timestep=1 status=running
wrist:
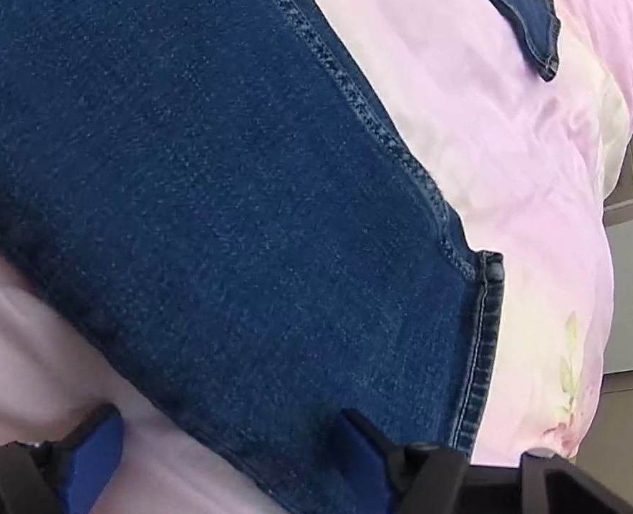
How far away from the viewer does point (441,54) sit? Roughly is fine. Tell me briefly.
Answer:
Close to 0.34 m.
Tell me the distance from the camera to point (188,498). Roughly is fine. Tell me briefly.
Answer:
It's about 0.16 m away.
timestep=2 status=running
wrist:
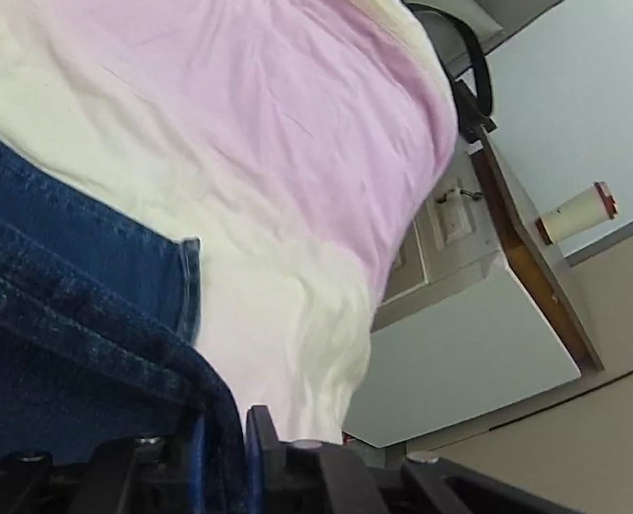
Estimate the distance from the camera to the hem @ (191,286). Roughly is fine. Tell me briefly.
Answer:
0.37 m, roughly.
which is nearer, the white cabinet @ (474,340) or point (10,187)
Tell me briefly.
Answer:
Point (10,187) is closer to the camera.
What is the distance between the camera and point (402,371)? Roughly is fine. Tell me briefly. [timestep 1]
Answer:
Roughly 0.22 m.
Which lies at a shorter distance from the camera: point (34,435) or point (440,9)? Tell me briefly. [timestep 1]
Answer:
Point (34,435), I think.
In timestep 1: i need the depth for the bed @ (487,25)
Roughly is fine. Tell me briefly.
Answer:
Approximately 0.39 m.
